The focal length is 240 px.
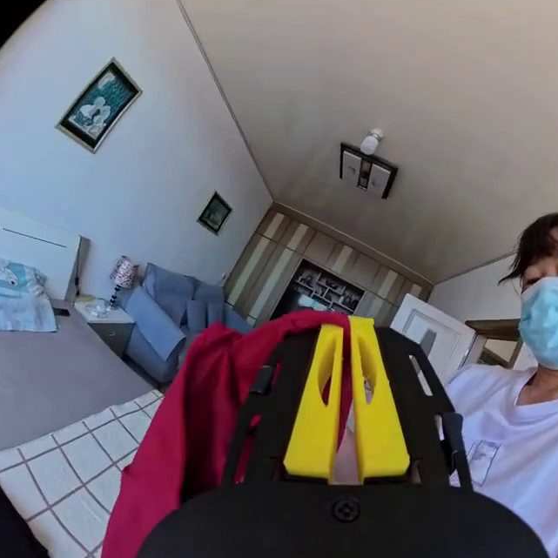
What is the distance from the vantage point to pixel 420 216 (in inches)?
103.77

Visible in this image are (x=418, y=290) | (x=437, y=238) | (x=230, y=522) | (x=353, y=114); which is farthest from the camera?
(x=418, y=290)

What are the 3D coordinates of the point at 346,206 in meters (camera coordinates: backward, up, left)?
(-3.568, 1.121, -0.973)

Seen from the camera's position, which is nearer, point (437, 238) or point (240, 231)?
point (437, 238)

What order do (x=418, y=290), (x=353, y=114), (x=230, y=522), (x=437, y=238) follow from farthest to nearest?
(x=418, y=290), (x=437, y=238), (x=353, y=114), (x=230, y=522)

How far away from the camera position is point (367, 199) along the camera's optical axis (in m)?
3.073

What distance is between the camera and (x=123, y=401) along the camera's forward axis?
42.42 inches

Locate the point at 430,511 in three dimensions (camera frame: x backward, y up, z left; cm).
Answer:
(-3.0, -5.1, -3.1)

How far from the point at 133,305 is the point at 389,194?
309.1cm

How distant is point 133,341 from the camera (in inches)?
88.52

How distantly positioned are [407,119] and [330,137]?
92.0 cm

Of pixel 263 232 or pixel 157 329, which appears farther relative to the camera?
pixel 263 232

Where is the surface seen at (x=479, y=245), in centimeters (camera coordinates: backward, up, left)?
(-228.2, 51.9, -235.2)

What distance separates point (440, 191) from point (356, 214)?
1.617 metres

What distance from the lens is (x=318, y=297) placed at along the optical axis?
4.439 metres

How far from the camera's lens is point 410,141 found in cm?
177.2

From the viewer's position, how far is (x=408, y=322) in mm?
2566

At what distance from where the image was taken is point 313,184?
3.450 meters

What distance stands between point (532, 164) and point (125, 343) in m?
3.846

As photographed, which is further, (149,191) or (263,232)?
(263,232)

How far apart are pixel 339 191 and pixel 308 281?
179.4 centimetres

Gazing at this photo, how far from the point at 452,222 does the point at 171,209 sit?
3193 mm

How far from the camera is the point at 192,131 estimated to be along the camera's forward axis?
235.4cm
